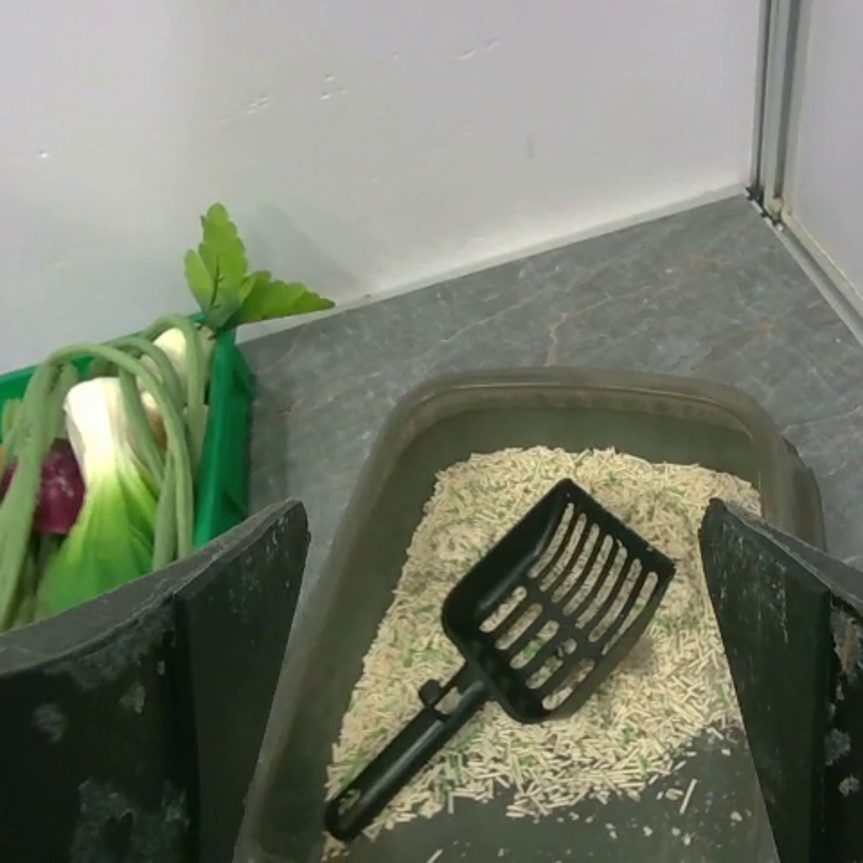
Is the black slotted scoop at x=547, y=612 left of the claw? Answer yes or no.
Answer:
No.
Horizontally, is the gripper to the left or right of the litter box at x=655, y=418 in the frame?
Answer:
Left.
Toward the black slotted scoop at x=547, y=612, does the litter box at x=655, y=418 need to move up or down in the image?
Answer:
Down.
